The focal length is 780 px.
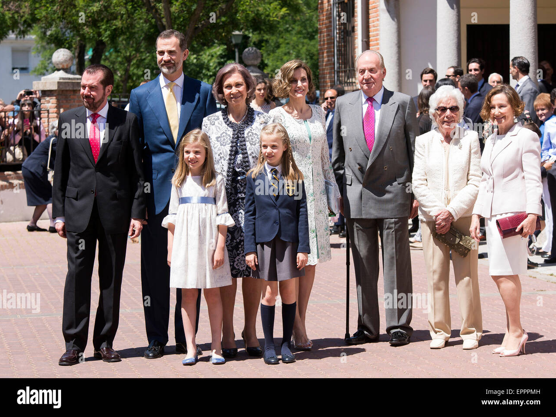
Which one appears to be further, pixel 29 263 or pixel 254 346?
pixel 29 263

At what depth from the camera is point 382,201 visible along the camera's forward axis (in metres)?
6.24

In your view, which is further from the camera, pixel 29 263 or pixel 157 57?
pixel 29 263

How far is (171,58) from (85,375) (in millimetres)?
2407

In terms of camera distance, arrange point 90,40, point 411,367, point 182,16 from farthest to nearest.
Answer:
1. point 90,40
2. point 182,16
3. point 411,367

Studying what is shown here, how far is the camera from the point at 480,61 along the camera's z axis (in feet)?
38.3

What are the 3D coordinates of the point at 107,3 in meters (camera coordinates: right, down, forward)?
(-5.29, -6.33, 24.10)

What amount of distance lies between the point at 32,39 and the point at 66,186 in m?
56.5

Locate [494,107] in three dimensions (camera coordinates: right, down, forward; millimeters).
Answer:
(1637, -767, 5893)

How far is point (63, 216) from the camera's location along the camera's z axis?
19.2 ft

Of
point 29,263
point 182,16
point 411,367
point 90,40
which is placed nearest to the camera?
point 411,367

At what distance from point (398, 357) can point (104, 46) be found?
1081 inches

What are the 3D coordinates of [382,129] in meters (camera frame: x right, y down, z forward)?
(0.84, -0.63, 6.24)

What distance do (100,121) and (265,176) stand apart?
1323 millimetres

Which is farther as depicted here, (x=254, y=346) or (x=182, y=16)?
(x=182, y=16)

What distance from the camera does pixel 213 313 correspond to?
226 inches

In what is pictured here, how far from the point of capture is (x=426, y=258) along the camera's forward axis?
626 cm

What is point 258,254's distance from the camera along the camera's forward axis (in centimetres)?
573

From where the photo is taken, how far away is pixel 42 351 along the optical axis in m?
6.07

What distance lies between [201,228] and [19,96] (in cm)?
1390

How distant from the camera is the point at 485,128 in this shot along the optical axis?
976 cm

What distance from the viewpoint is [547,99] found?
33.2ft
